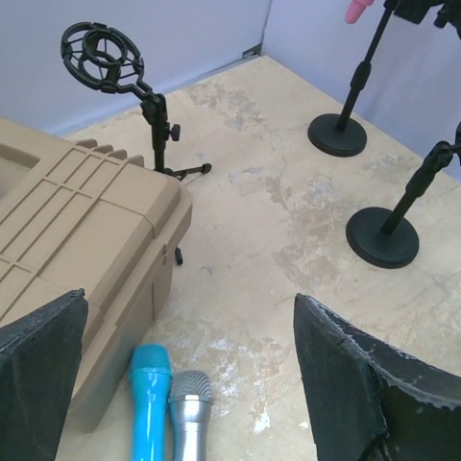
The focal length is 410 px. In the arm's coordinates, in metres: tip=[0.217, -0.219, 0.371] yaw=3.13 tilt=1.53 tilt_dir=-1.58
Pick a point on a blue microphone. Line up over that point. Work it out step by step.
Blue microphone: at (151, 369)
Where the gripper would land: below the picture
Offset right in the picture ≈ -0.038 m
Offset up in the picture ≈ 0.093 m
Picture right, in the arm's axes = (cos(yaw), sin(yaw)) = (cos(3.13), sin(3.13)) = (-1.000, 0.012)
Picture up, in the arm's axes = (-sin(yaw), cos(yaw)) = (-0.012, -1.000)
Move = offset right * picture right + offset up * picture up = -0.038 * (-1.000, 0.012) + 0.093 * (-0.012, -1.000) = (0.037, -0.093) m
Target = tip + move = (0.217, -0.219) + (0.037, -0.093) = (0.254, -0.312) m
Distance to move = sqrt(0.037^2 + (-0.093)^2) = 0.100 m
Already lined up (within 0.02 m)? 0.100 >= 0.02, so no
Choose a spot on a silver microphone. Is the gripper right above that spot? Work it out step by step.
Silver microphone: at (190, 393)
Where the gripper would land: below the picture
Offset right in the picture ≈ 0.004 m
Offset up in the picture ≈ 0.069 m
Picture right, in the arm's axes = (cos(yaw), sin(yaw)) = (cos(3.13), sin(3.13)) = (-1.000, 0.012)
Picture up, in the arm's axes = (-sin(yaw), cos(yaw)) = (-0.012, -1.000)
Move = offset right * picture right + offset up * picture up = 0.004 * (-1.000, 0.012) + 0.069 * (-0.012, -1.000) = (-0.005, -0.069) m
Target = tip + move = (0.217, -0.219) + (-0.005, -0.069) = (0.212, -0.288) m
Distance to move = sqrt((-0.005)^2 + (-0.069)^2) = 0.069 m
Lined up (within 0.02 m)? 0.069 >= 0.02, so no
